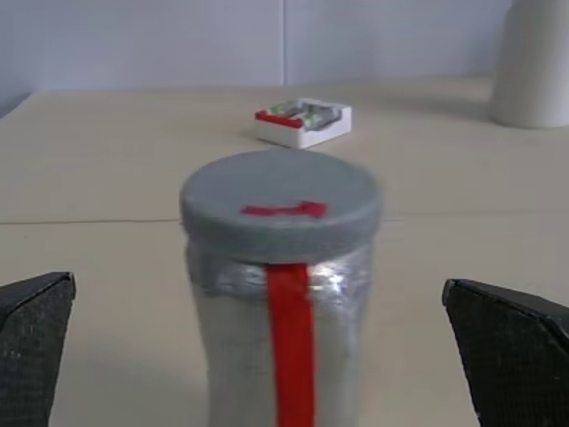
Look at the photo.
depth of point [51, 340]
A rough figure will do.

It's roughly 9cm from the lens.

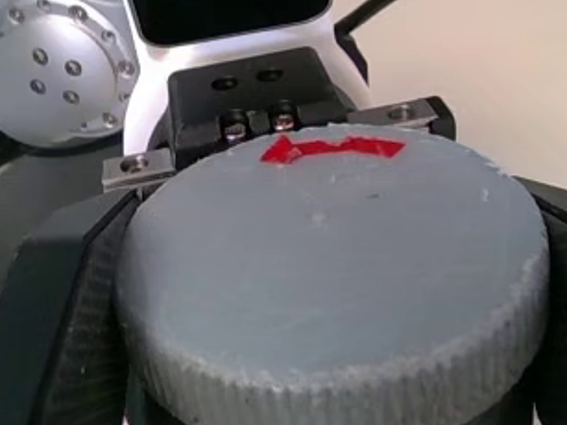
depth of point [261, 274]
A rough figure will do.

It's roughly 8cm from the lens.

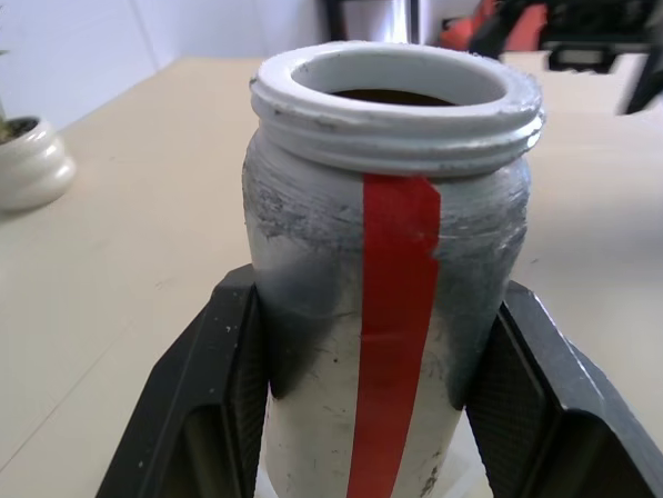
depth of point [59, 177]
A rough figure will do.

It's roughly 51cm from the lens.

